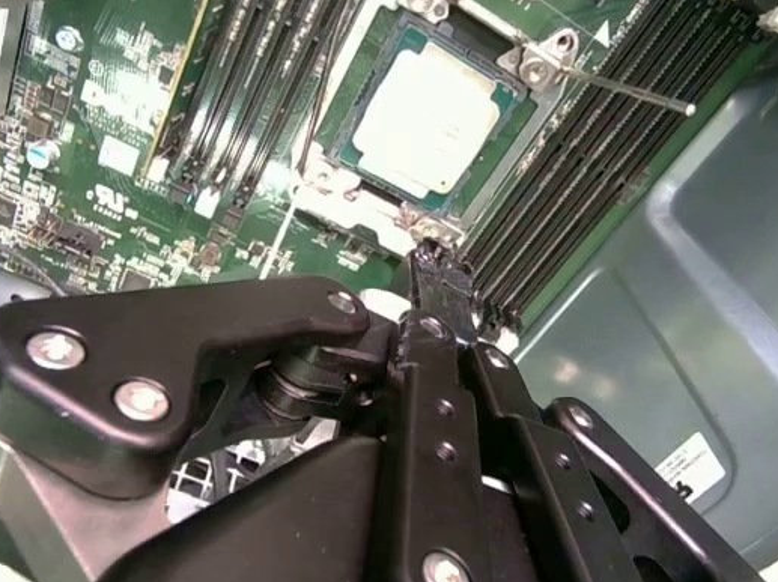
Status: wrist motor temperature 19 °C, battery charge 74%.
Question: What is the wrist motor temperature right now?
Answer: 19 °C

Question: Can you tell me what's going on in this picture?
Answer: A black robotic gripper is held over an open computer, with a green circuit board, a shiny processor and rows of black slots beside a grey metal panel.

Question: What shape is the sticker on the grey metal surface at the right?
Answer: Roughly rectangular

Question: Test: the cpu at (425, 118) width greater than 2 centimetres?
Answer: yes

